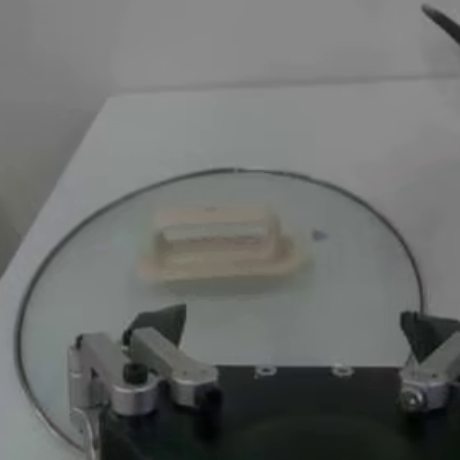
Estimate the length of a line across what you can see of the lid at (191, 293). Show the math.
Physical size ≈ 28.7 cm
Edge pixels: (15, 338), (404, 241)
Size in pixels = √((404 - 15)² + (338 - 241)²) = 401 px
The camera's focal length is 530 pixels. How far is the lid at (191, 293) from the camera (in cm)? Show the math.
Depth = focal length × physical size / size in pixels = 530 × 28.7 / 401 = 37.9 cm
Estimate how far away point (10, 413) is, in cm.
32.0
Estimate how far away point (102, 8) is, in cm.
59.4
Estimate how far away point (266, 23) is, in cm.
60.5
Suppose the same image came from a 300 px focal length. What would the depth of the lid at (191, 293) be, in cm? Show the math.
Depth = focal length × physical size / size in pixels = 300 × 28.7 / 401 = 21.5 cm
